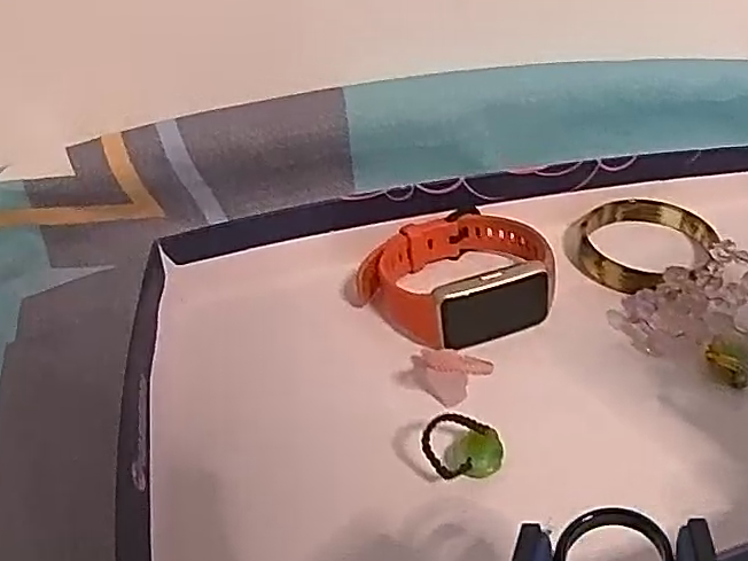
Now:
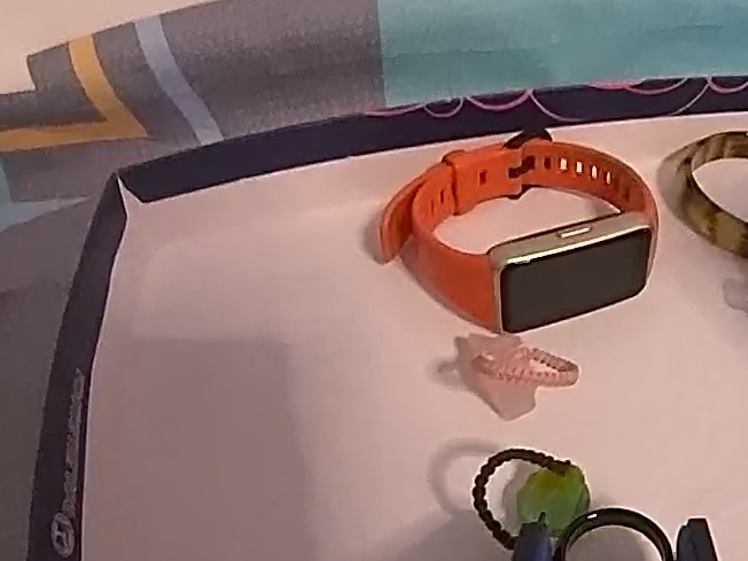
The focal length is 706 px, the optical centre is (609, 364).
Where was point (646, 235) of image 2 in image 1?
[545, 276]
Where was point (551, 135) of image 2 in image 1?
[479, 211]
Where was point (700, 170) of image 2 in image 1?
[595, 231]
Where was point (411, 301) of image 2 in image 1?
[379, 332]
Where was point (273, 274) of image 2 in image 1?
[277, 317]
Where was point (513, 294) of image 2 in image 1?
[450, 320]
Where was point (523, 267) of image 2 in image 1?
[457, 301]
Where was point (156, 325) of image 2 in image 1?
[190, 353]
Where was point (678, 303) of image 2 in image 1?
[573, 325]
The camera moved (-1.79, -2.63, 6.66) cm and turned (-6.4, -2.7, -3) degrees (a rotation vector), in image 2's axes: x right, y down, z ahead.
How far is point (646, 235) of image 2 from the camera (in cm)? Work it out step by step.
Same point in image 1: (545, 276)
Lens distortion: small
Without the rotation = (545, 276) rotated by (6.4, 2.7, 3) degrees = (584, 192)
Disparity in x = 584 - 646 = -62 px
Pixels from centre = 584 - 609 = -25 px
Depth = (focal length * move right - pixels from centre * move ahead) / disparity = (706 * (-1.79) - (-25) * 6.66) / (-62) = (-1263.74 - (-166.5)) / (-62) = -1097.24 / (-62) = 17.7 cm
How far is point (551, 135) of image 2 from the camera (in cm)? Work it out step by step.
Same point in image 1: (479, 211)
Lens distortion: too large to triangulate
Estimated depth ~ 20.5 cm
